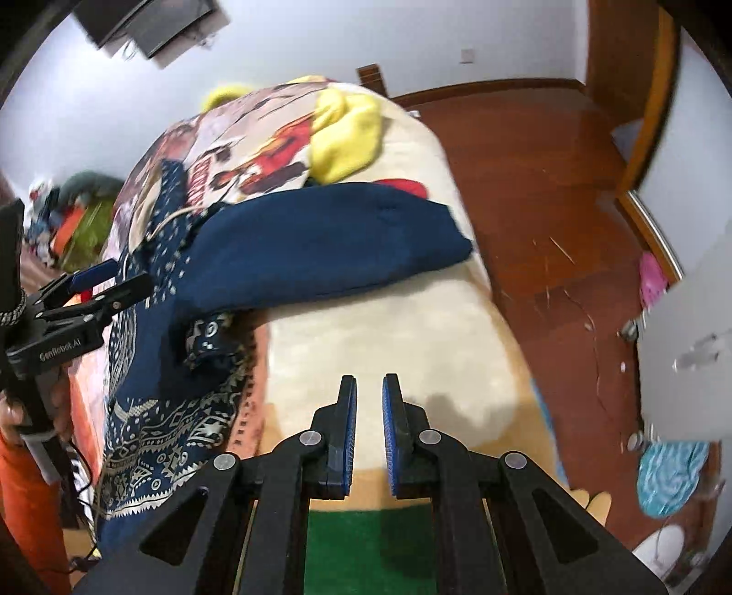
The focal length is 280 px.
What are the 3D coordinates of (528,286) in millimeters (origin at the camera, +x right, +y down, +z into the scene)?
(465, -65, 722)

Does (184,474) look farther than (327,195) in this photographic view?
No

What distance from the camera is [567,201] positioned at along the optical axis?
77.8 cm

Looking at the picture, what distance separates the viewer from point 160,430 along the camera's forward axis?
0.20 meters

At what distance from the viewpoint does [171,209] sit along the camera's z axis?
30.5cm

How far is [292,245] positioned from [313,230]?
0.02m

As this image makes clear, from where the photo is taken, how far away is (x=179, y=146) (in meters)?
0.52

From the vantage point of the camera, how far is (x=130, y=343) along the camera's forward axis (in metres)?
0.34

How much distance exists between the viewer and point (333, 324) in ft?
0.64

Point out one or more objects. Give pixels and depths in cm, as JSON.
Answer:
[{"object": "navy hoodie", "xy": [320, 256], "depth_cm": 20.6}, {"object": "bed", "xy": [389, 330], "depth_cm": 19.2}]

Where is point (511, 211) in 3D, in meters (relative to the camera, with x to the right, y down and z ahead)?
(0.488, -0.332, 0.829)

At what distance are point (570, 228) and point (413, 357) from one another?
2.987ft

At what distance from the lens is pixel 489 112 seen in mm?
1076

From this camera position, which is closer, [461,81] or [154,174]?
[154,174]

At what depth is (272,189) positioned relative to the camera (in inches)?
11.91

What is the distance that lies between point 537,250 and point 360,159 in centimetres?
67.8

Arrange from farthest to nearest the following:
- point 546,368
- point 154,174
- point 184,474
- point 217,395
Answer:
point 546,368, point 154,174, point 217,395, point 184,474

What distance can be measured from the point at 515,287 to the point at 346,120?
63.9 cm
